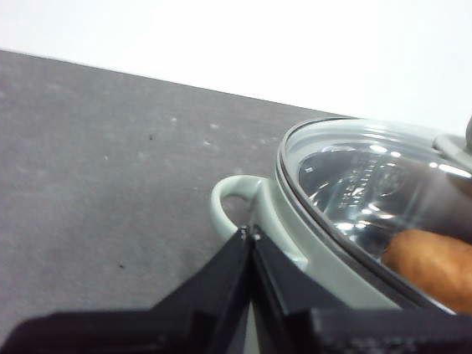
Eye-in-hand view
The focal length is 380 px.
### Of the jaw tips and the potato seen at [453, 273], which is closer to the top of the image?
The jaw tips

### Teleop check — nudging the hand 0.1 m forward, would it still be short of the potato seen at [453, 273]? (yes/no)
No

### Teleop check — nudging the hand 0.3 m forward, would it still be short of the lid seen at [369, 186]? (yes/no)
No

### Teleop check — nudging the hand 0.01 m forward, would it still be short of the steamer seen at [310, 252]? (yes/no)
Yes

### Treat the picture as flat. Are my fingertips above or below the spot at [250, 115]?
Below

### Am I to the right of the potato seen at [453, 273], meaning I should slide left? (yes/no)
No

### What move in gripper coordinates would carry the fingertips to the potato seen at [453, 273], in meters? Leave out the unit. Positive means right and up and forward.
[0.125, -0.076, 0.081]

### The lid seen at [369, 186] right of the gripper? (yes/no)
Yes

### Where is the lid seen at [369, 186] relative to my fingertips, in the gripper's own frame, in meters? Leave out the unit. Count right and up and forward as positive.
[0.101, -0.061, 0.179]

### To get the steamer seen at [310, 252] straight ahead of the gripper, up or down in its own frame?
down

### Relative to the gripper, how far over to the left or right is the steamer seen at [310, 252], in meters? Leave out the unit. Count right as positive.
0.027

